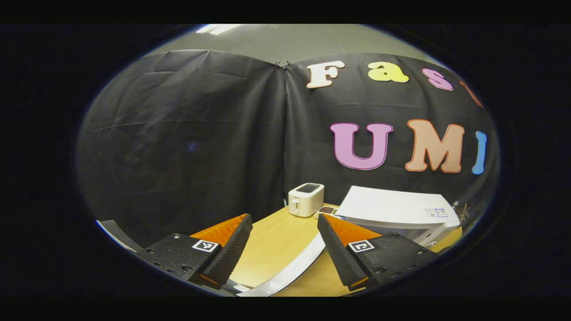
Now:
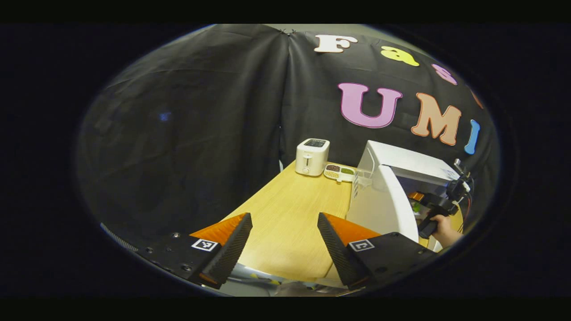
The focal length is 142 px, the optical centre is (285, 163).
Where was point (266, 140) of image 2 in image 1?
[268, 183]
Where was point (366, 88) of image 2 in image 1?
[355, 127]
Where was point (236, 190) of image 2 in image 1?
hidden
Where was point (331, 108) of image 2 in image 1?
[326, 152]
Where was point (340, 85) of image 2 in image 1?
[332, 127]
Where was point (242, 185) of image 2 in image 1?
hidden
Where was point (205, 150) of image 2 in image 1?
[212, 190]
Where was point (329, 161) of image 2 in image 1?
[325, 202]
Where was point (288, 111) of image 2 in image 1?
[288, 157]
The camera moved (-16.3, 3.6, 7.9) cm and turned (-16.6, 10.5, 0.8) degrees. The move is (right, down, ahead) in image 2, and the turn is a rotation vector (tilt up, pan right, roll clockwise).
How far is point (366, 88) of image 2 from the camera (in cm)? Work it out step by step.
Same point in image 1: (355, 127)
Lens distortion: too large to triangulate
Estimated depth ~ 55.3 cm
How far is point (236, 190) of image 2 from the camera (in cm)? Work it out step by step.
Same point in image 1: hidden, so can't triangulate
Estimated depth ~ 71.2 cm
